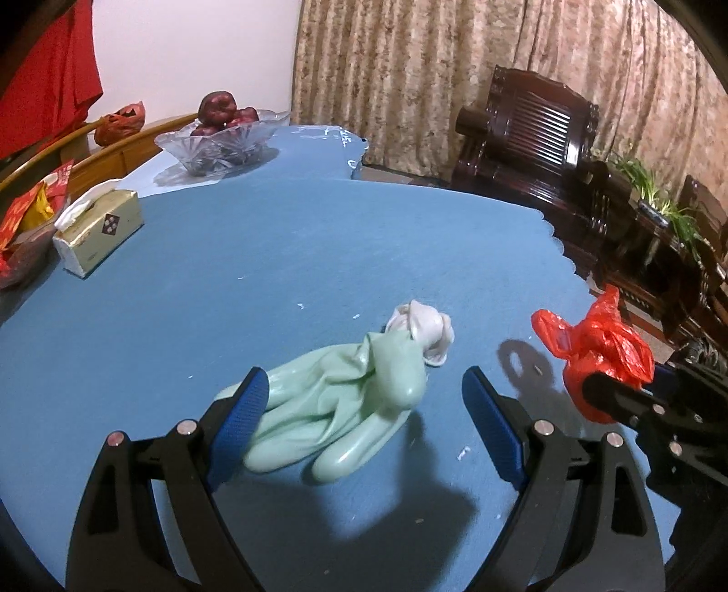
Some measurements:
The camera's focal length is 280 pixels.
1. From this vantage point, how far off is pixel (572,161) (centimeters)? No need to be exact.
117
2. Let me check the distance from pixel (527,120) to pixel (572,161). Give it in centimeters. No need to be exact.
36
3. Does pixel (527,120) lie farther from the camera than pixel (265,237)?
Yes.
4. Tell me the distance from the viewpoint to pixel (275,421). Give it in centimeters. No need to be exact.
12
